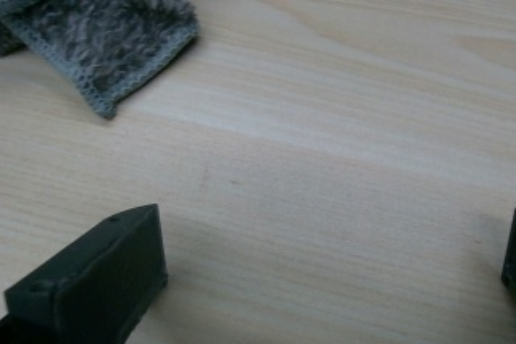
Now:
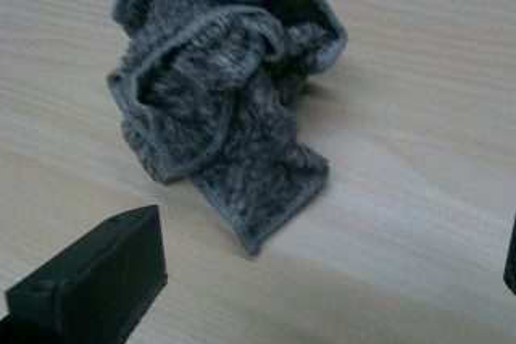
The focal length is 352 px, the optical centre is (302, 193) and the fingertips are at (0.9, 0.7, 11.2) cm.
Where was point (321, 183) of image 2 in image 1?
[190, 36]
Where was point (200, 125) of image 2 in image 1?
out of view
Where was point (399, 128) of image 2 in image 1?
out of view
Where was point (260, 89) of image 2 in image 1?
out of view
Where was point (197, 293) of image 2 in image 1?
[33, 165]
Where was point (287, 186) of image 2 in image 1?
[146, 38]
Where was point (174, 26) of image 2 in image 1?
out of view
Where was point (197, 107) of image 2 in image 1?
out of view
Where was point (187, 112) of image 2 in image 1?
out of view
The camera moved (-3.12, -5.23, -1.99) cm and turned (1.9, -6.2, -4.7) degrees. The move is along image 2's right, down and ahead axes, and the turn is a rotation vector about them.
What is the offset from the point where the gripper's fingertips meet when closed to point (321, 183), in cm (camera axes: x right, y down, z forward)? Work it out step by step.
Same point in image 1: (190, 36)
Lens distortion: small
Without the rotation = (190, 36) rotated by (-1.9, 6.2, 4.7) degrees = (244, 47)
Disparity in y = 47 - 183 = -136 px
Pixels from centre = 47 - 193 = -146 px
Depth = (focal length * move down - pixels from centre * move ahead) / disparity = (352 * (-5.23) - (-146) * (-1.99)) / (-136) = (-1840.96 - 290.54) / (-136) = -2131.5 / (-136) = 15.7 cm
Right of the camera = (x - centre x) * depth / focal length = (321 - 302) * 15.7 / 352 = 0.8 cm
Down from the camera = (y - centre y) * depth / focal length = (183 - 193) * 15.7 / 352 = -0.4 cm
From the fingertips = (right, down, depth) - fingertips = (0.8, -0.4, 15.7) - (0.9, 0.7, 11.2) = (-0.1, -1.1, 4.5) cm
Would closing now pinch that exact spot? no
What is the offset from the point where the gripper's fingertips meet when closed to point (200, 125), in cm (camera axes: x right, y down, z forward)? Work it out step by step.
Same point in image 1: out of view, so can't triangulate
Depth ~ 14.0 cm
Right of the camera = (x - centre x) * depth / focal length = (200 - 302) * 14.0 / 352 = -4.1 cm
Down from the camera = (y - centre y) * depth / focal length = (125 - 193) * 14.0 / 352 = -2.7 cm
From the fingertips = (right, down, depth) - fingertips = (-4.1, -2.7, 14.0) - (0.9, 0.7, 11.2) = (-5.0, -3.4, 2.8) cm
Would closing now pinch that exact spot? no
